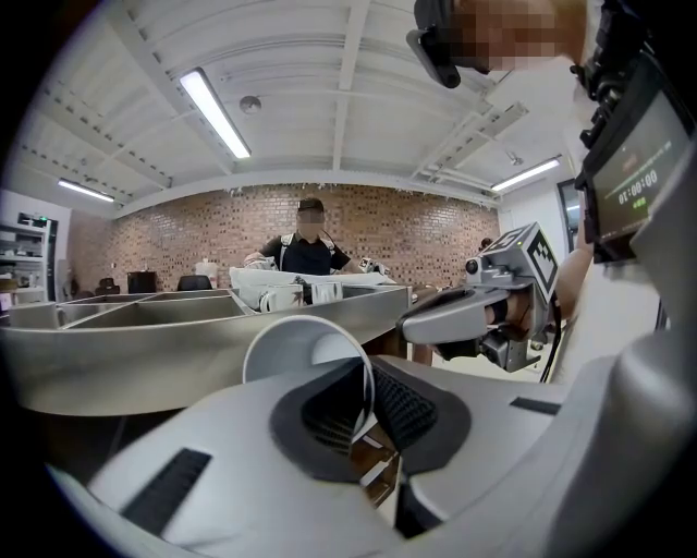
(1) Locate a person and estimate the distance from the camera (meters). (Use "can't see it" if it's out of view.)
Solution: column 307, row 246, 1.0 metres
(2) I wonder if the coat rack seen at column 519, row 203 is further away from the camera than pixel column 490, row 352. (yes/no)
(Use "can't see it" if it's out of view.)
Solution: can't see it
